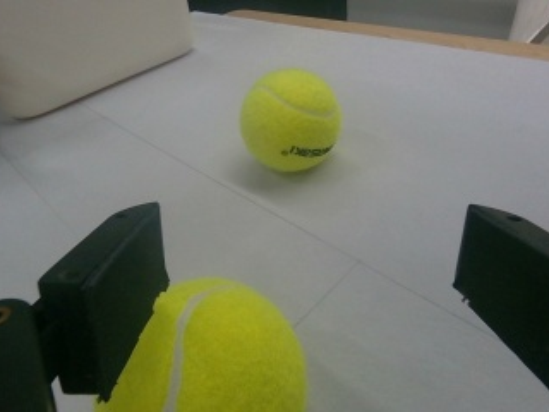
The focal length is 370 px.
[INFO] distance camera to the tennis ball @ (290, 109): 0.217 metres
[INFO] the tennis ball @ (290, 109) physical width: 0.062 metres
